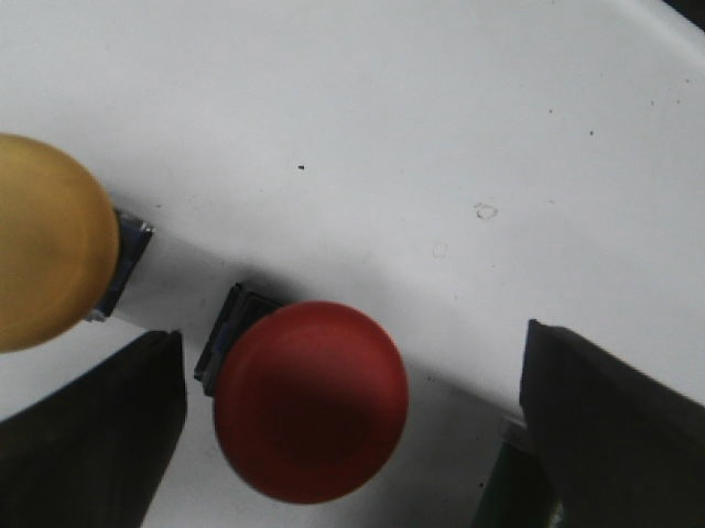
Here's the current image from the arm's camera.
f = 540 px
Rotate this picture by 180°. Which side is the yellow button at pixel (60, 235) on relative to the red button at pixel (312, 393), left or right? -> right
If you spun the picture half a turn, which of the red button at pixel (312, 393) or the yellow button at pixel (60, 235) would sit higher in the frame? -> the red button
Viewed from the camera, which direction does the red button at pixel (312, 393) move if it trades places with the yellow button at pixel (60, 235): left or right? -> left
